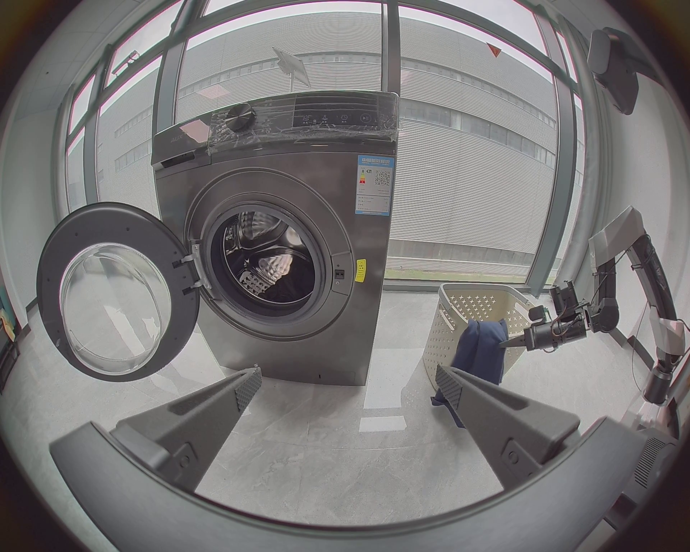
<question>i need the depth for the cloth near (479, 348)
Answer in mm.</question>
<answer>It's 394 millimetres away.</answer>
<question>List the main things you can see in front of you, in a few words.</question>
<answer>Washing machine, basket, blue cloth, robot arm, windows</answer>
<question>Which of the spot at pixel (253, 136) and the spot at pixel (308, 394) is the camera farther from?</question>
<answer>Farther: the spot at pixel (308, 394)</answer>
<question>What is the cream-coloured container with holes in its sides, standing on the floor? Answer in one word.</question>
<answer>Basket</answer>
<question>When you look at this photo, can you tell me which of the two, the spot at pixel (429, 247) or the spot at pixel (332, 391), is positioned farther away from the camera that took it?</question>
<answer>The spot at pixel (429, 247).</answer>
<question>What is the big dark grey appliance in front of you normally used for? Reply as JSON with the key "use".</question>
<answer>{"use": "washing clothes"}</answer>
